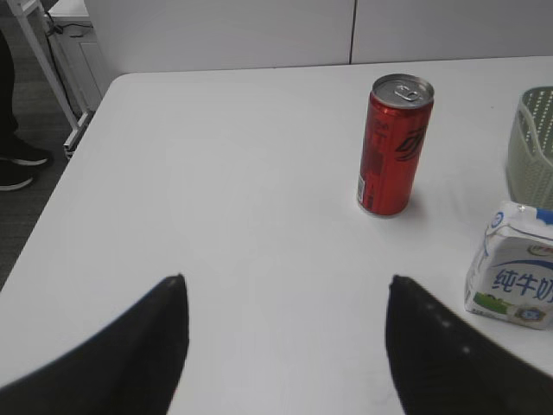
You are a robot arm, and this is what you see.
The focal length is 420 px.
Prompt: Which one is farther, camera-wise: the spot at (x=184, y=304) or the spot at (x=162, y=81)? Use a full sentence.
Response: Between the spot at (x=184, y=304) and the spot at (x=162, y=81), the more distant from the lens is the spot at (x=162, y=81).

Prompt: The spot at (x=301, y=41) vs the spot at (x=51, y=130): is the first one farther from the camera? (Y/N)
Response: N.

Prompt: So how far away from us is the spot at (x=460, y=383) in this picture? Use a full sentence.
Response: From where the picture was taken, the spot at (x=460, y=383) is about 7.5 cm away.

Prompt: What's the distance to the spot at (x=376, y=240) from the camera position? Use a full sentence.
Response: Relative to the camera, the spot at (x=376, y=240) sits at a depth of 45.2 cm.

Prompt: Give the depth of the spot at (x=83, y=192) relative to the camera. Use a full sentence.
Response: From where the picture was taken, the spot at (x=83, y=192) is about 49.5 cm away.

Prompt: I'd like to know the distance between the spot at (x=51, y=130) and the spot at (x=184, y=304). Use a full sentence.
Response: The spot at (x=51, y=130) and the spot at (x=184, y=304) sit about 181.7 cm from each other.

